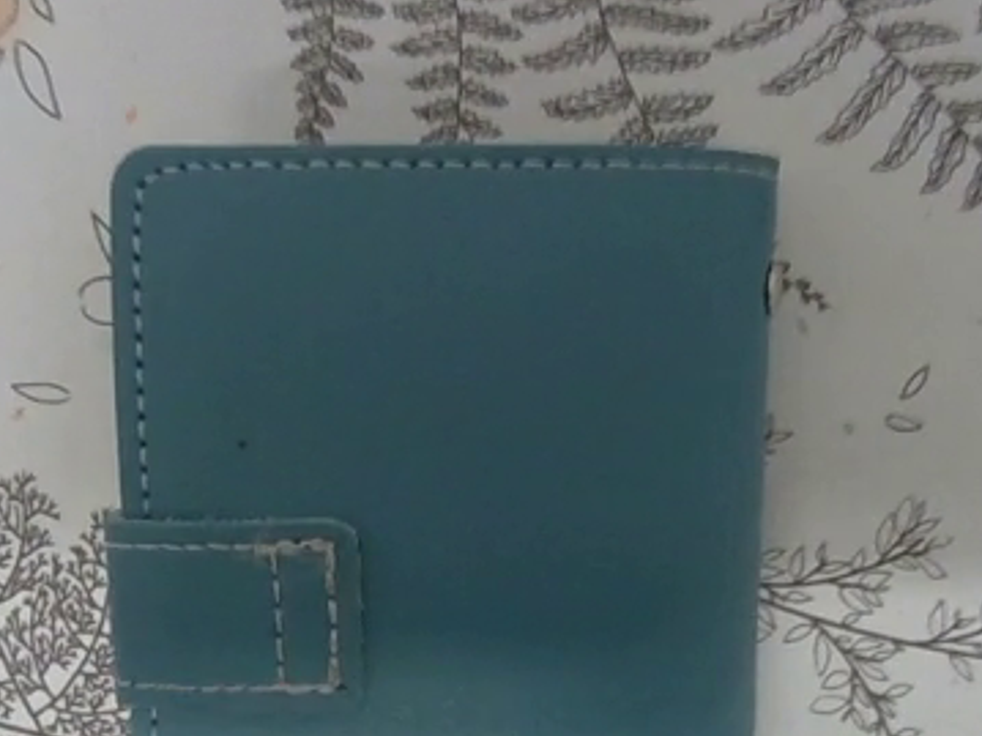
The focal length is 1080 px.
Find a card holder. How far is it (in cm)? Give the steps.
Pixel: (439, 521)
Edges: (111, 587), (754, 599)
Span in pixels = √((754 - 111)² + (599 - 587)²) = 643 px
True span ≈ 7.4 cm
Depth = focal length × true span / span in pixels = 1080 × 7.4 / 643 = 12.4 cm
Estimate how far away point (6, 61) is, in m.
0.138
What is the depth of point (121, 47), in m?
0.138
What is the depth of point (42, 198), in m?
0.140
